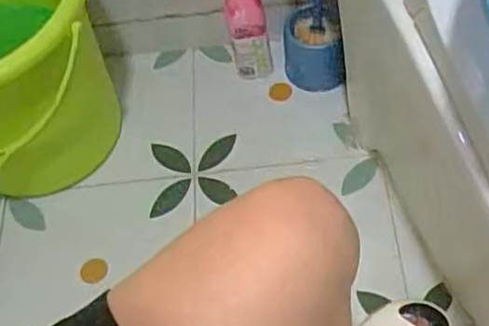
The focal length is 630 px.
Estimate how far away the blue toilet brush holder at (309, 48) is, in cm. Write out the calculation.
Endpoints: (311, 3), (311, 92)
Physical size ≈ 14.8 cm
Size in the image = 92 − 3 = 89 px
Depth = focal length × physical size ÷ size in the image = 630 × 14.8 ÷ 89 = 104.8 cm
